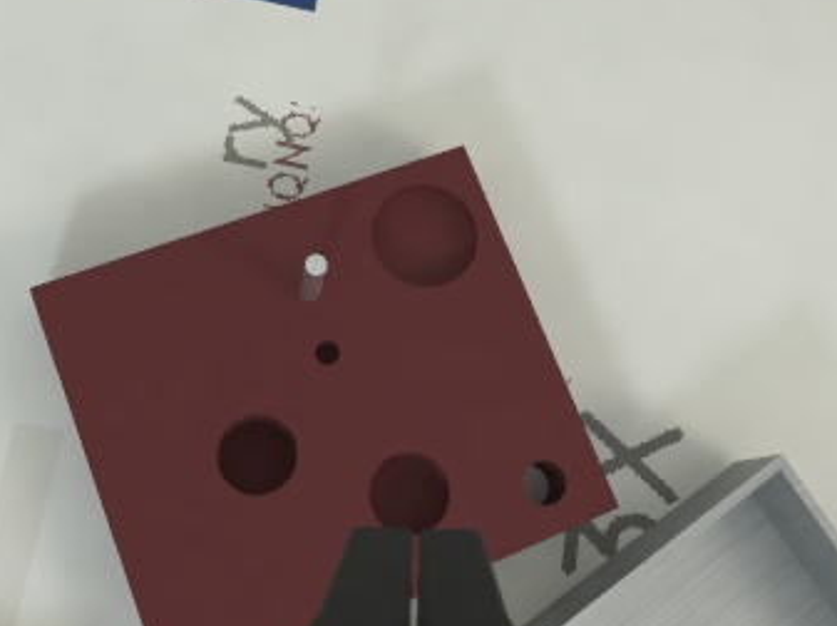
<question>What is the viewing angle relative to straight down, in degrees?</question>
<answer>16°</answer>
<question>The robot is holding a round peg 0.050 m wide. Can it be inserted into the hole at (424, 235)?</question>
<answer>no</answer>
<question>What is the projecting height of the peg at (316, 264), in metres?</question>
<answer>0.026 m</answer>
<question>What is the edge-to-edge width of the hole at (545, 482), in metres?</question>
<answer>0.011 m</answer>
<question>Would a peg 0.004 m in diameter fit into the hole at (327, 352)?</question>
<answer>yes</answer>
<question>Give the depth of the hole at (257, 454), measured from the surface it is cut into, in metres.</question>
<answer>0.013 m</answer>
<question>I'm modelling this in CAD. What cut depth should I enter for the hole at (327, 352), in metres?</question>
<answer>0.007 m</answer>
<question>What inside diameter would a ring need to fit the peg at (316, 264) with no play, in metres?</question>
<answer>0.005 m</answer>
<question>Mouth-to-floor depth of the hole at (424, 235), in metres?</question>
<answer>0.005 m</answer>
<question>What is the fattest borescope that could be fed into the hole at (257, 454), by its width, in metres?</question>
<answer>0.019 m</answer>
